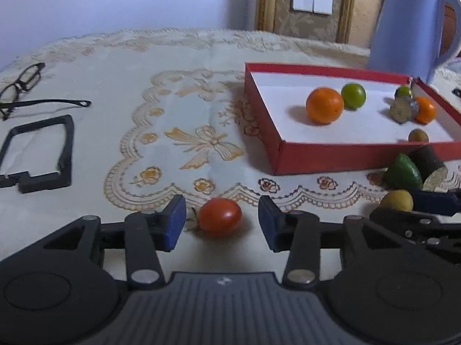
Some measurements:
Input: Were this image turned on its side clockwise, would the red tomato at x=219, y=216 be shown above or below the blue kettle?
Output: Above
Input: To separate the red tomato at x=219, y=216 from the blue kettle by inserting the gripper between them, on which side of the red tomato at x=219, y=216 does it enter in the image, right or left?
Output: Right
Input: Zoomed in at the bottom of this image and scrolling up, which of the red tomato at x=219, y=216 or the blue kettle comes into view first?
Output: The red tomato
